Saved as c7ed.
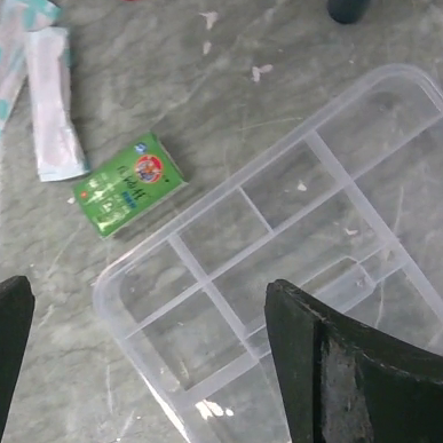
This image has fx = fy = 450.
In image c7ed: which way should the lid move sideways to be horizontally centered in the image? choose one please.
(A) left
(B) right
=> A
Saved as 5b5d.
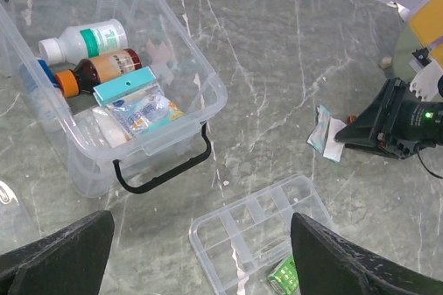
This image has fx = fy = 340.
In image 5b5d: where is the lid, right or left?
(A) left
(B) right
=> A
